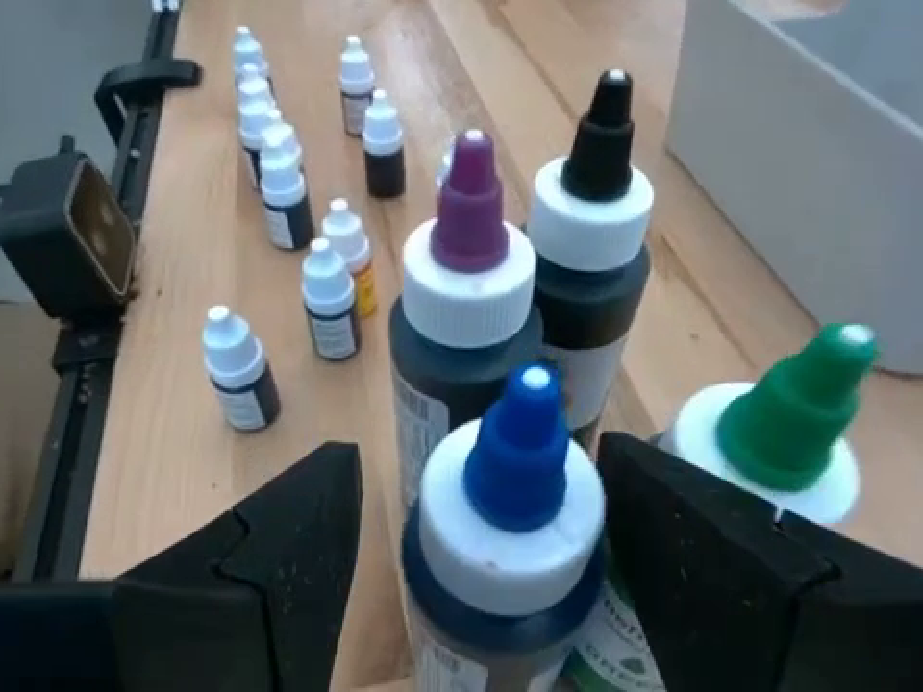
[request] Switching sharp focus from the blue-tipped bottle at [520, 479] to the purple-tipped, should the focus distance move nearer or farther?
[reply] farther
[request] If this image loads line by line from the top down, which of the blue-tipped bottle at [520, 479] or the purple-tipped appears on screen first?
[reply] the purple-tipped
[request] Should the photographer's focus distance for the purple-tipped be set farther or nearer compared with that for the blue-tipped bottle at [520, 479]?
[reply] farther
[request] Turn the image upside down: which of the blue-tipped bottle at [520, 479] or the purple-tipped would now appear lower?
[reply] the purple-tipped
